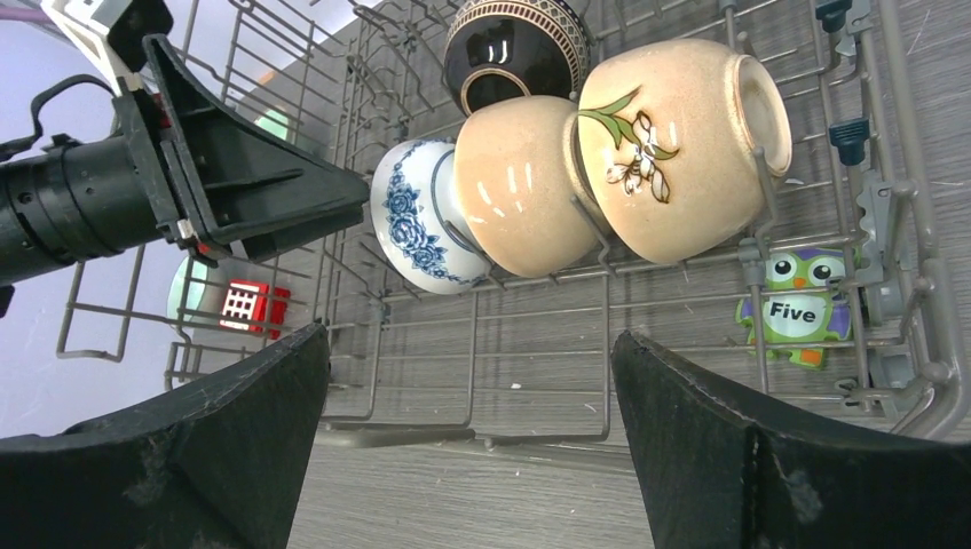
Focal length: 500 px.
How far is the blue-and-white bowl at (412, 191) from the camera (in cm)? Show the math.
Real size ≈ 10.8 cm
Edges: (401, 143), (445, 293)
Size in pixels = √((445 - 401)² + (293 - 143)²) = 156 px
Distance from the camera = focal length · real size / size in pixels = 500 · 10.8 / 156 = 34.6 cm
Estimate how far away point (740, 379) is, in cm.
29.6
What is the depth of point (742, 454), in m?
0.077
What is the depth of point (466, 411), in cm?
41.0
